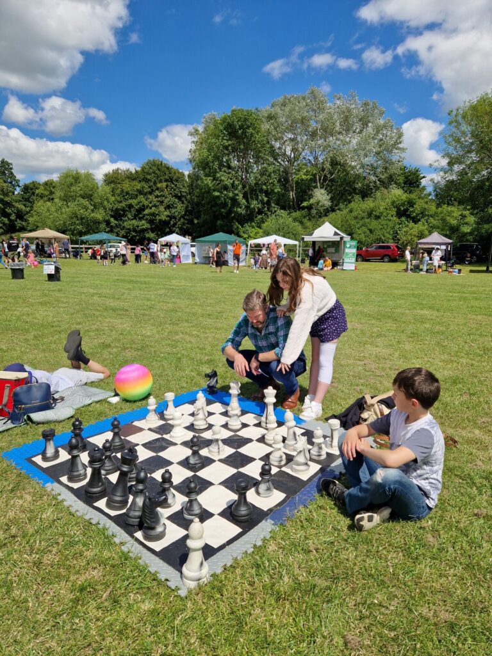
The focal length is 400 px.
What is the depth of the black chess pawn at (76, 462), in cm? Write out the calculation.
Edge pixels: (73, 436), (73, 483)
Real span: about 34.2 cm
Span in pixels = 483 - 436 = 47 px
Distance = focal length * real span / span in pixels = 400 * 34.2 / 47 = 291.1 cm
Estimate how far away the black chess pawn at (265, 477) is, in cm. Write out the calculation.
Edge pixels: (263, 463), (267, 497)
Real span: about 23.5 cm
Span in pixels = sqrt((267 - 263)^2 + (497 - 463)^2) = 34 px
Distance = focal length * real span / span in pixels = 400 * 23.5 / 34 = 276.5 cm
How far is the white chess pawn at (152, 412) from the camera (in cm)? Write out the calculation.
Edge pixels: (149, 397), (156, 426)
Real span: about 27.8 cm
Span in pixels = sqrt((156 - 149)^2 + (426 - 397)^2) = 30 px
Distance = focal length * real span / span in pixels = 400 * 27.8 / 30 = 370.7 cm
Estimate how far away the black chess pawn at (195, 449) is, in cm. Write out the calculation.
Edge pixels: (192, 437), (199, 469)
Real span: about 25.3 cm
Span in pixels = sqrt((199 - 192)^2 + (469 - 437)^2) = 33 px
Distance = focal length * real span / span in pixels = 400 * 25.3 / 33 = 306.7 cm
